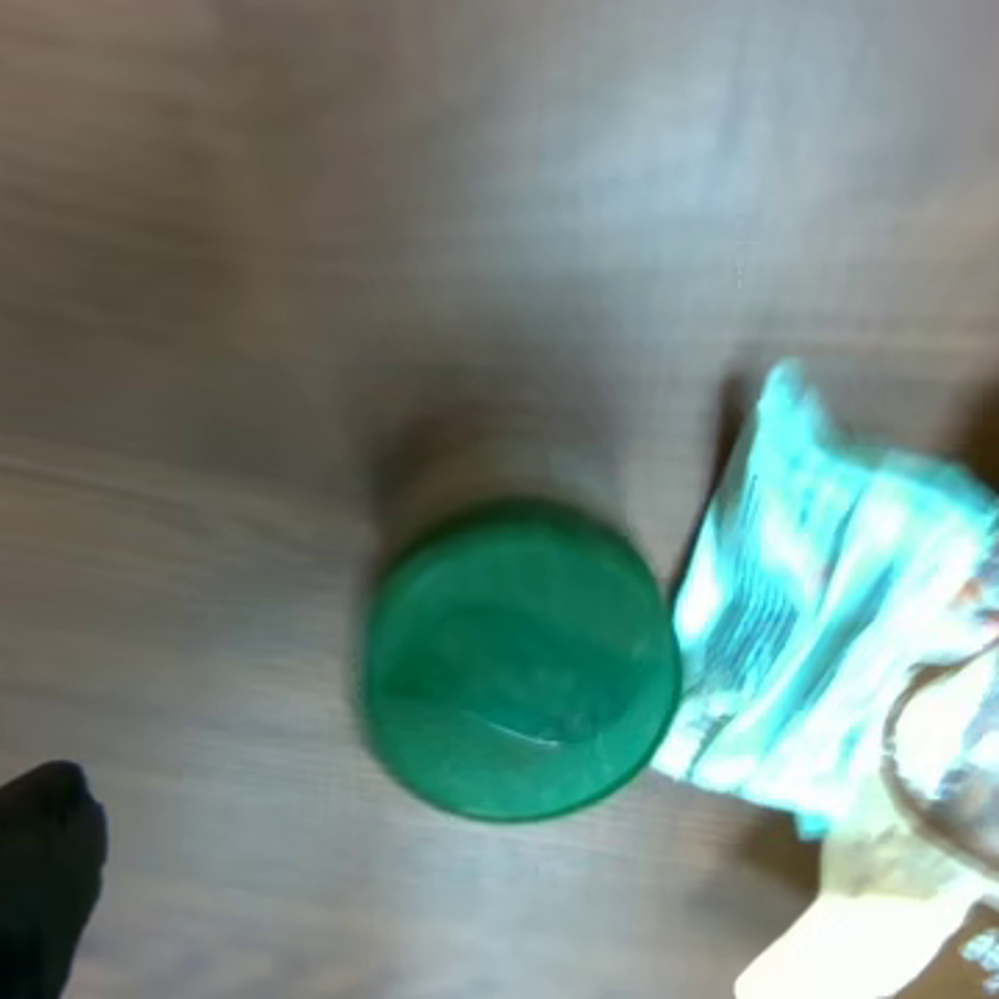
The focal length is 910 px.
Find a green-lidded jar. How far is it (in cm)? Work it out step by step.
Position in the image: (523, 653)
Edge pixels: (364, 647), (675, 647)
Apparent span = 675 - 364 = 311 px
Actual span ≈ 6.2 cm
Distance from the camera = focal length × actual span / apparent span = 910 × 6.2 / 311 = 18.1 cm
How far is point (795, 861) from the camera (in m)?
0.303
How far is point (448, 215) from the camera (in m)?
0.232
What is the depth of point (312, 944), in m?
0.298
